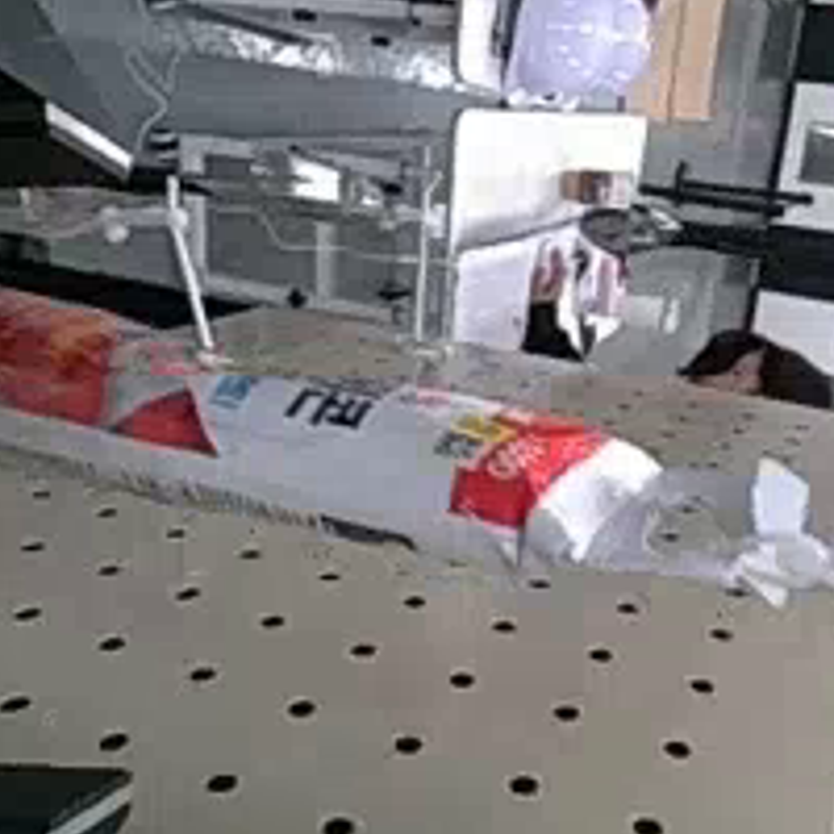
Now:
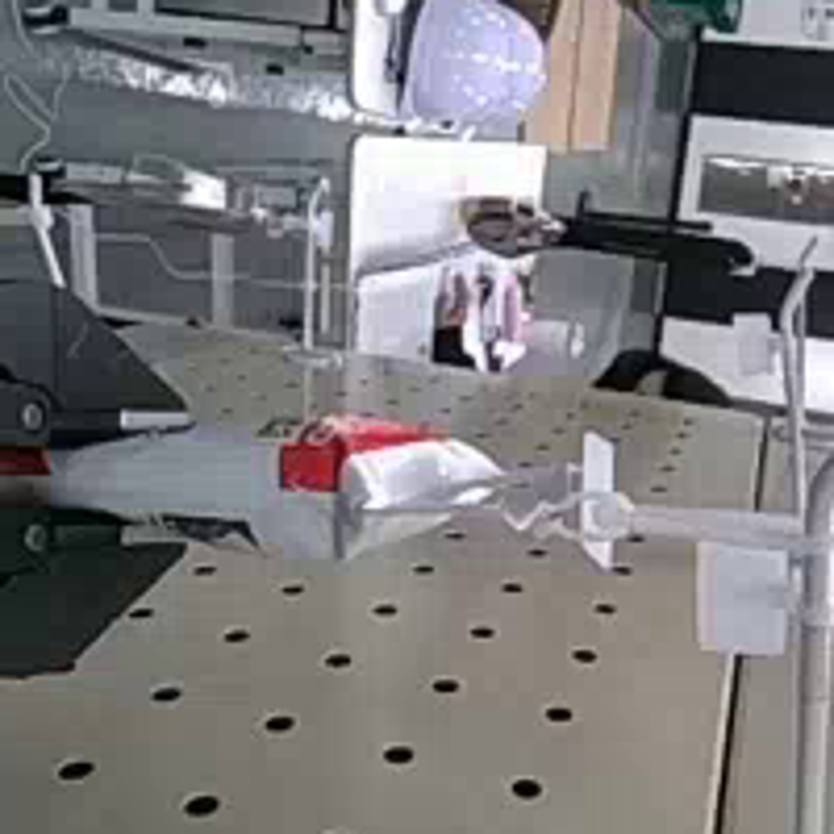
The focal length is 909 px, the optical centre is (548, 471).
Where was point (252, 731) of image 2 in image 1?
[382, 752]
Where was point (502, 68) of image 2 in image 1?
[608, 39]
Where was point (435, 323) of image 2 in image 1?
[531, 297]
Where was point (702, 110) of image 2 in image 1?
[808, 76]
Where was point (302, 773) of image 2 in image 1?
[431, 800]
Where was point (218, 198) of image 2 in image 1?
[332, 190]
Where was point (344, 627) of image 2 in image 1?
[465, 644]
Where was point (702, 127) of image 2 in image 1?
[808, 94]
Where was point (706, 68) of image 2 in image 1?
[814, 33]
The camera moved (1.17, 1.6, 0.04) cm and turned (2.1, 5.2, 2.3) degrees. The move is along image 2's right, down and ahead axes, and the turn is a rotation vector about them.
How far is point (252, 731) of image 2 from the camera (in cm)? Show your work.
Match in image 1: (382, 752)
Lens distortion: small
Corrected for the turn = (382, 752) rotated by (-2.1, -5.2, -2.3) degrees = (305, 804)
Disparity in y = 804 - 731 = 73 px
Pixels from centre = 804 - 471 = 333 px
Depth = (focal length * move down - pixels from centre * move ahead) / disparity = (909 * 1.6 - 333 * 0.04) / 73 = (1454.4 - 13.32) / 73 = 1441.08 / 73 = 19.7 cm
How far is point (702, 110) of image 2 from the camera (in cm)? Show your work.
Match in image 1: (808, 76)
Lens distortion: small
Corrected for the turn = (808, 76) rotated by (-2.1, -5.2, -2.3) degrees = (703, 114)
Disparity in y = 114 - 110 = 4 px, too small to triangulate
Depth by eye: about 439.1 cm
